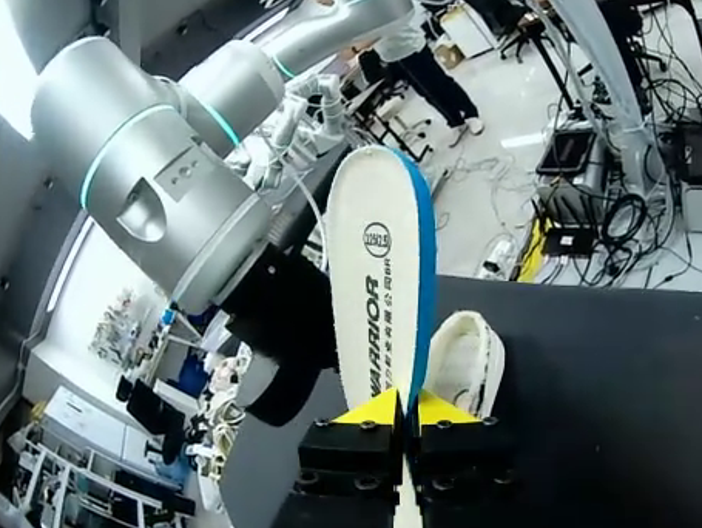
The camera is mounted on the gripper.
- What is the depth value of the surface at x=165, y=176 in inches? Just the number.
= 7
- I'd like to know the distance between the surface at x=249, y=462 and the surface at x=491, y=30. Give it in inches. Just the number.
= 153
- So is the surface at x=378, y=494 further from the camera than 1 inch, would you say? (Y/N)
= Y
- please estimate depth for the surface at x=172, y=170
Give it in inches. Just the number.
= 7
- What depth does the camera see the surface at x=312, y=400 at in inches? Just the number.
= 23
- Is the surface at x=491, y=30 out past 200 inches from the camera? (Y/N)
= N
